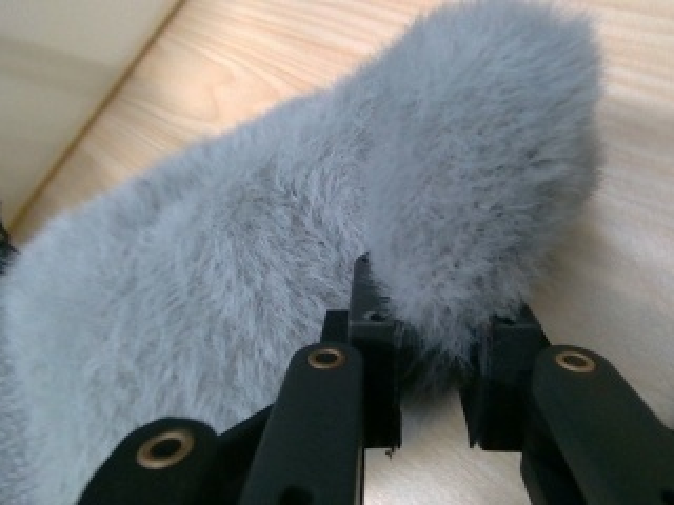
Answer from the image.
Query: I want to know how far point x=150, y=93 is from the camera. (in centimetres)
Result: ~27.7 centimetres
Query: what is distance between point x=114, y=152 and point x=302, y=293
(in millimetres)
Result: ~213 millimetres
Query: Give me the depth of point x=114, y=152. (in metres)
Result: ~0.272 metres
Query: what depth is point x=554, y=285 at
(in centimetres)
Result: ~12.2 centimetres
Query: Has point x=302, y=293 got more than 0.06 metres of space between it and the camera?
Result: yes
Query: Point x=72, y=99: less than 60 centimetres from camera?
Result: yes
